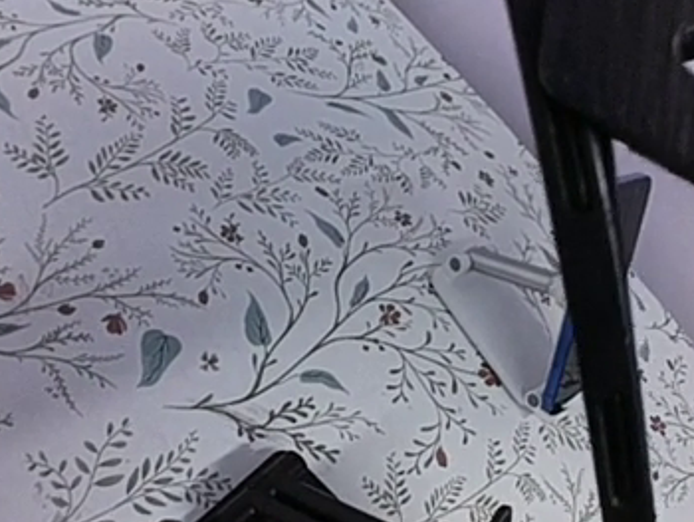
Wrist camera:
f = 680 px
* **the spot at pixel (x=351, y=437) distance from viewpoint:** 338mm
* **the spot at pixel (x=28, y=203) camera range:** 324mm
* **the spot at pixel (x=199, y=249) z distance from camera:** 365mm
